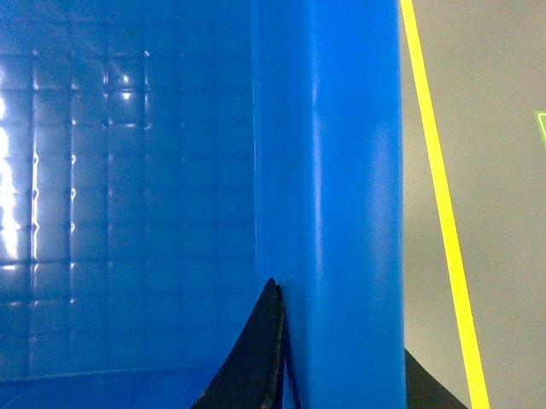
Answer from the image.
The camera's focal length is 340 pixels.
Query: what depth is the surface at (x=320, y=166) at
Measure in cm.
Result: 6.1 cm.
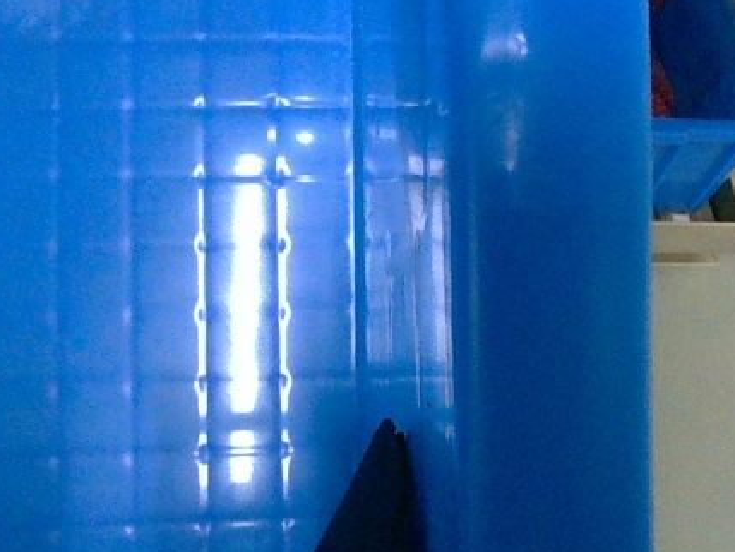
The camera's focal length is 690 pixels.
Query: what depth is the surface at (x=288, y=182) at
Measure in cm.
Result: 22.2 cm.
